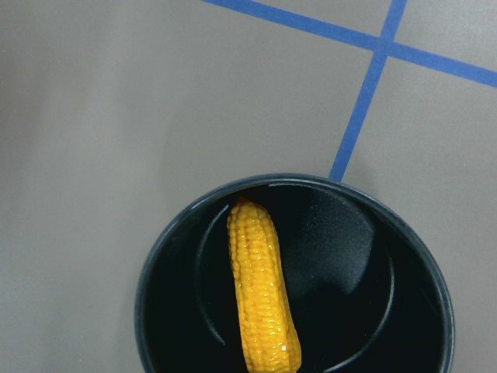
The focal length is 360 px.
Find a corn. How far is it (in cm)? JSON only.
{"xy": [269, 339], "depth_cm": 23.5}
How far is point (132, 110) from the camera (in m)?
0.288
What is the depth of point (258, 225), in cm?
24.5
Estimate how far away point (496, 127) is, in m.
0.251
